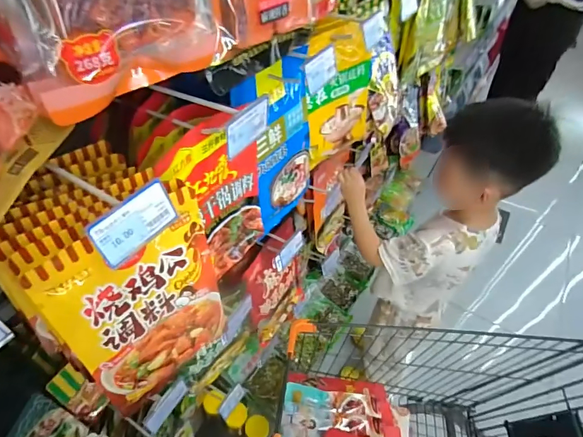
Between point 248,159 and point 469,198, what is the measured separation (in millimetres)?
511

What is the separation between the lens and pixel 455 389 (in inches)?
39.28

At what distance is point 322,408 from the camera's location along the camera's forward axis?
810 mm

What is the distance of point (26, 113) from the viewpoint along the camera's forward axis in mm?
285

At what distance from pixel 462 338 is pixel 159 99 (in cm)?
94.7

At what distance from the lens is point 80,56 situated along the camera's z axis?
0.269 metres

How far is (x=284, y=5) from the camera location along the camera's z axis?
16.76 inches

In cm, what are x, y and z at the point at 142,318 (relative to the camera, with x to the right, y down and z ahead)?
(-16.5, 11.1, 40.1)

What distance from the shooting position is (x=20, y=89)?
281 mm

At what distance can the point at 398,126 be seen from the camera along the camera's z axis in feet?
4.891

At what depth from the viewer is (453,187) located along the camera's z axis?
2.730 ft

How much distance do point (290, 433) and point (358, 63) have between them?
754 mm

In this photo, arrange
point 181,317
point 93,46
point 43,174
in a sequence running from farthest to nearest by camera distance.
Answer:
point 181,317 > point 43,174 > point 93,46

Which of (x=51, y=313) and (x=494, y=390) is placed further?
(x=494, y=390)

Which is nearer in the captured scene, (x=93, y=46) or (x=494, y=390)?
(x=93, y=46)

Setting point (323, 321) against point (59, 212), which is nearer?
point (59, 212)

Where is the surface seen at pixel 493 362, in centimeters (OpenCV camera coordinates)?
(49.5, 35.9, 96.1)

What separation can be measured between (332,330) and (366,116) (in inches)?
37.00

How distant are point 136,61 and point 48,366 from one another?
22.80 inches

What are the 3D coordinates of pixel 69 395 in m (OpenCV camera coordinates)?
(-0.386, 0.307, 0.612)

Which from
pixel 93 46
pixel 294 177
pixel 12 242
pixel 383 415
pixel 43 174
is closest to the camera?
pixel 93 46

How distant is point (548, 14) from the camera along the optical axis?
1.982m

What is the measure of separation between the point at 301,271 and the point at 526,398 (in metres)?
0.728
